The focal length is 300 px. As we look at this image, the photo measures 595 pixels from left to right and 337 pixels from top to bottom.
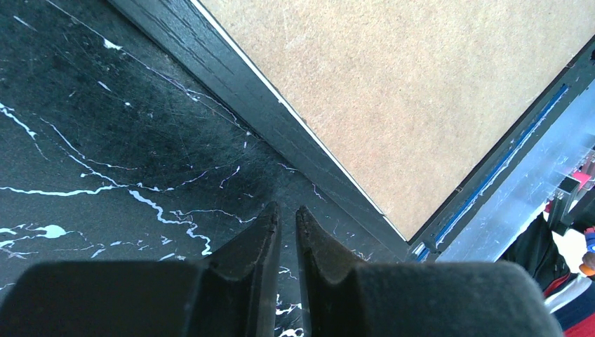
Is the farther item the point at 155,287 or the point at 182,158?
the point at 182,158

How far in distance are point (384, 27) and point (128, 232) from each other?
13.8 centimetres

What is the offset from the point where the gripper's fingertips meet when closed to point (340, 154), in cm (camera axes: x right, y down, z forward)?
(2.8, -2.6, 0.9)

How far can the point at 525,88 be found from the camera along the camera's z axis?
24.7 centimetres

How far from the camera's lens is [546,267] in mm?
911

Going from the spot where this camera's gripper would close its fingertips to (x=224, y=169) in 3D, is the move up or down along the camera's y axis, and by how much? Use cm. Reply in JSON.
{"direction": "up", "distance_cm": 1.9}

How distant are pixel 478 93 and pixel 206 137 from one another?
0.187 meters

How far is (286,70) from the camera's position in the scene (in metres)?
0.116

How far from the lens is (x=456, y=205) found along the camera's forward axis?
33.1cm

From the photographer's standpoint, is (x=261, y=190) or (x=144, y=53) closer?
(x=144, y=53)

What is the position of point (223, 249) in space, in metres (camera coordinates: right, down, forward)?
(-0.020, 0.023, 0.088)

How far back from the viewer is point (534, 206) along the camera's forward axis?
2.073 feet

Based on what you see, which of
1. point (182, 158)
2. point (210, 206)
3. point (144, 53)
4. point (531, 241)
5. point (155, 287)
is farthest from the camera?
point (531, 241)

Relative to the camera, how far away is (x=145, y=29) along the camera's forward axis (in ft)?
0.296

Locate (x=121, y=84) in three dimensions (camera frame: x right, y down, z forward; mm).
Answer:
(-53, -27, 94)

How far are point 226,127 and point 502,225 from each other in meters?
0.590

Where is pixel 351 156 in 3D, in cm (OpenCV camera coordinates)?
(3.2, -0.8, 16.4)

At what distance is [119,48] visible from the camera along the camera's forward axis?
0.089m

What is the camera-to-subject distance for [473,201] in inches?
13.90

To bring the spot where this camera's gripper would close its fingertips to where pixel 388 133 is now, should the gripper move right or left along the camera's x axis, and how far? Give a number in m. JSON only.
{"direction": "right", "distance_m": 0.057}

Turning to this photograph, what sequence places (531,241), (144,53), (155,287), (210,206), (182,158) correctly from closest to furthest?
(155,287) → (144,53) → (182,158) → (210,206) → (531,241)

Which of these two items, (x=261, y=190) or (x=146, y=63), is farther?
(x=261, y=190)

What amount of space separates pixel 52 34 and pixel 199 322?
87 millimetres

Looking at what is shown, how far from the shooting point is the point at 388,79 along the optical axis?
0.486 ft

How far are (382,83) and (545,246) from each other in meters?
1.089

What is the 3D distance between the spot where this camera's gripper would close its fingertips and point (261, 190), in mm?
16

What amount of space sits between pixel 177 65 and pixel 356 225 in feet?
0.556
